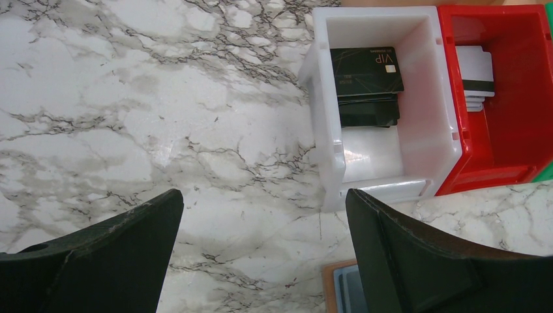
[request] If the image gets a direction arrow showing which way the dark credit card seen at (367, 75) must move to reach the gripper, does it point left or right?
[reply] left
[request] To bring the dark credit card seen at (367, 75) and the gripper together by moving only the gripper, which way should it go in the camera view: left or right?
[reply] right
